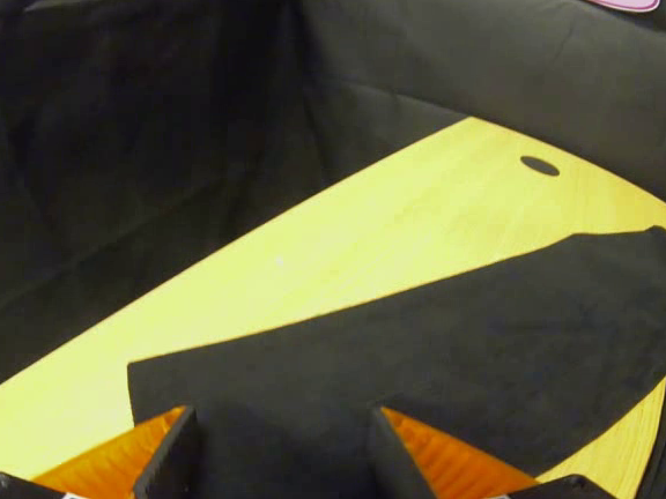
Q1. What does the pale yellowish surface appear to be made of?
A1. Light-coloured wood

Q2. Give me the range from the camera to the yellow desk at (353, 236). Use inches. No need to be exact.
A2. Approx. 11 in.

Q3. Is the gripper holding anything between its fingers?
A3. No, there is nothing clearly held between its two fingers.

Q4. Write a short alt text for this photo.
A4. Gripper above dark cloth on a table

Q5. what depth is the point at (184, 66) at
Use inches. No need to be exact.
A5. Approx. 19 in.

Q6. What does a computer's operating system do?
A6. It manages the computer's hardware and lets other programs run on it.

